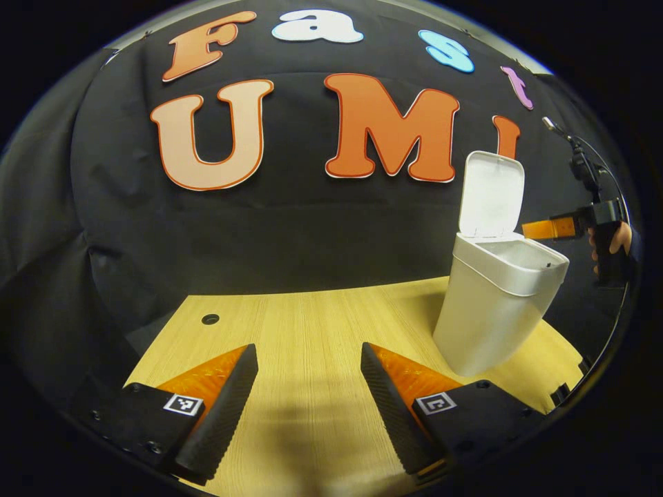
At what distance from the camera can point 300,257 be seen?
570 mm

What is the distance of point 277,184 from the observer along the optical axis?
18.83 inches

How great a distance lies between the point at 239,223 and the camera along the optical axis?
1.653 feet

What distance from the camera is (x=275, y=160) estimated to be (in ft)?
1.482

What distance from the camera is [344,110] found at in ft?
1.356

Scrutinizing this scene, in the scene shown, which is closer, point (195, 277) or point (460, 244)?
point (460, 244)

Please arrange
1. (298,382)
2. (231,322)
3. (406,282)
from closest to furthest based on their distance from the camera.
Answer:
(298,382) → (231,322) → (406,282)

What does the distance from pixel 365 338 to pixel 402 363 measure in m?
0.380

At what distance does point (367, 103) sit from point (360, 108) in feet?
0.080

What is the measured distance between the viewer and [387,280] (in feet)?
2.129

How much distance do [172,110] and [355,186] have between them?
0.521 m

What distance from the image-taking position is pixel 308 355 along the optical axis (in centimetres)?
40.8

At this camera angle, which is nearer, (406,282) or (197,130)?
(197,130)

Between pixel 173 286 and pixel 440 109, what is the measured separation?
964 millimetres

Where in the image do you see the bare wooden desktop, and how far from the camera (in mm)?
(295,324), 501 mm

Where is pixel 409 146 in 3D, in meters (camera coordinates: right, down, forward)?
(0.201, -0.286, 0.472)

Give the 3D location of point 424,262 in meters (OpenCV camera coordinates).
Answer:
(0.291, 0.048, 0.645)

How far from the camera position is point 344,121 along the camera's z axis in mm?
428
